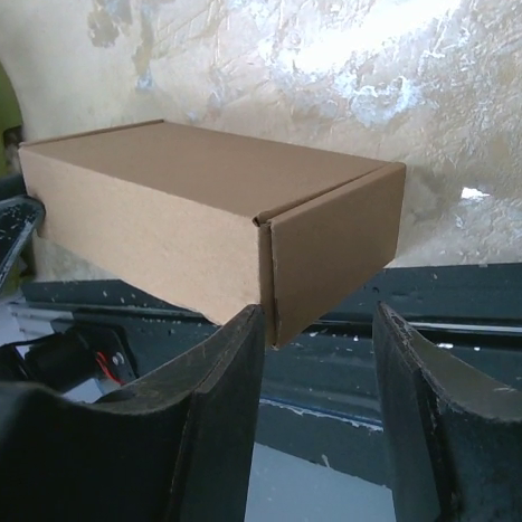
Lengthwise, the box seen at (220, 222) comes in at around 7 in.
